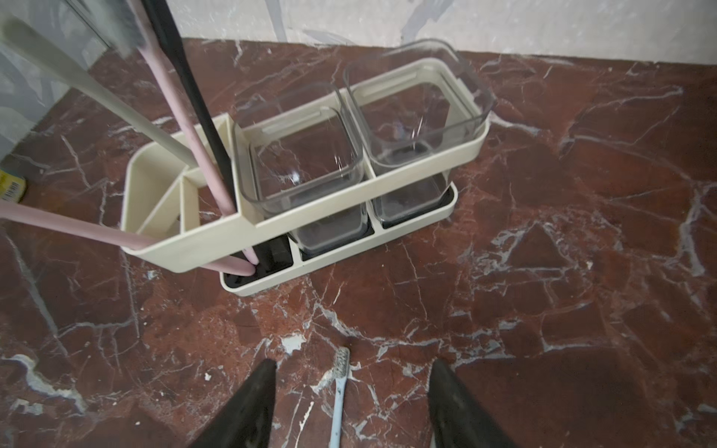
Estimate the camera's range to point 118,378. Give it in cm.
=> From the lens, point 118,378 is about 22.8 centimeters away.
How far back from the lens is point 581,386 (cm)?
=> The distance from the camera to point 581,386 is 17.6 centimeters.
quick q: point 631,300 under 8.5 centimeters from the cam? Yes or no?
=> No
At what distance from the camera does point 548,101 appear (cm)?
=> Measured from the camera, point 548,101 is 27.6 centimeters away.
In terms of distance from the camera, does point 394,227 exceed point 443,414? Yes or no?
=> Yes
